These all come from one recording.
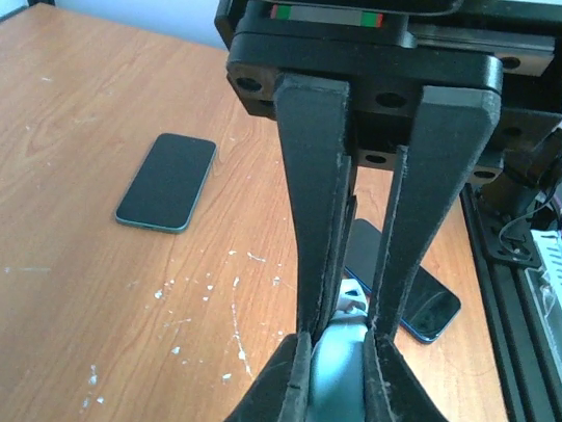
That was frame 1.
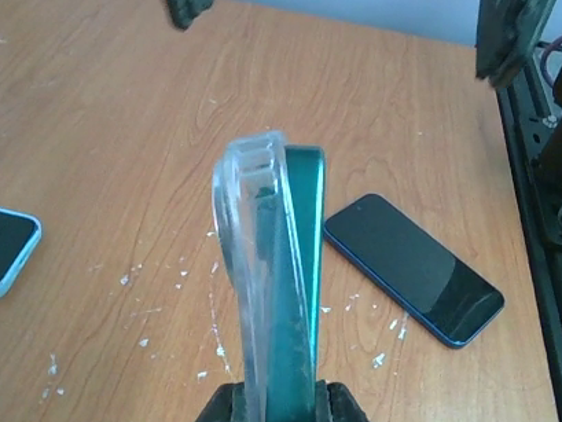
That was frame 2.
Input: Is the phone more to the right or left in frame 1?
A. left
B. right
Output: A
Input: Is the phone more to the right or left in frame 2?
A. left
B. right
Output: B
